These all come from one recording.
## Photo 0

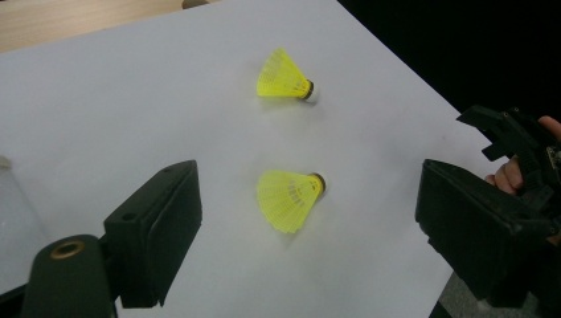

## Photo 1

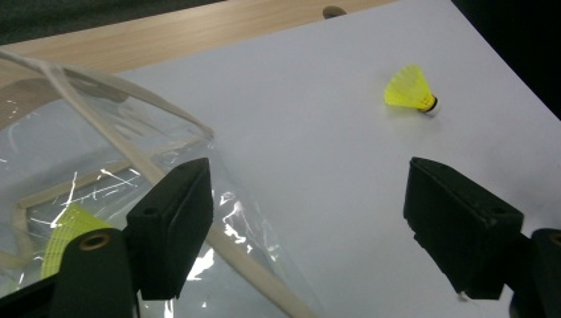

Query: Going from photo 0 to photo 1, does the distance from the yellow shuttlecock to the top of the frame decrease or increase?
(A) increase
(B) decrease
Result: (B)
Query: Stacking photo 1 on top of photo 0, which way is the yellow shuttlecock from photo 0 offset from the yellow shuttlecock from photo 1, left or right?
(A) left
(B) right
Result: (A)
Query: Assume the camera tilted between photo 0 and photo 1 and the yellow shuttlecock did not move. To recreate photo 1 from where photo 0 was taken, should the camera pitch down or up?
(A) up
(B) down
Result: (B)
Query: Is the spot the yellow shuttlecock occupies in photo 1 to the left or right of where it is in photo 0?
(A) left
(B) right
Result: (B)
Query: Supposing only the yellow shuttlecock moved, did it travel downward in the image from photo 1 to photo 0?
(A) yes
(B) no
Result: (A)
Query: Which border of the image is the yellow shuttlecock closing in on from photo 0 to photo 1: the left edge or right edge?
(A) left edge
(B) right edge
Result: (B)
